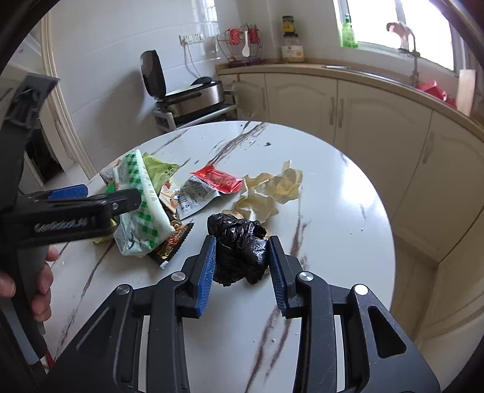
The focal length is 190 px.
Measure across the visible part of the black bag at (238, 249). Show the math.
Real size ≈ 4.2 cm
Endpoints: (235, 217), (242, 278)
Apparent size = sqrt((242 - 235)^2 + (278 - 217)^2) = 61 px
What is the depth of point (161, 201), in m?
0.188
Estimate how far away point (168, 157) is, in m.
0.335
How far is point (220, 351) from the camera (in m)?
0.099
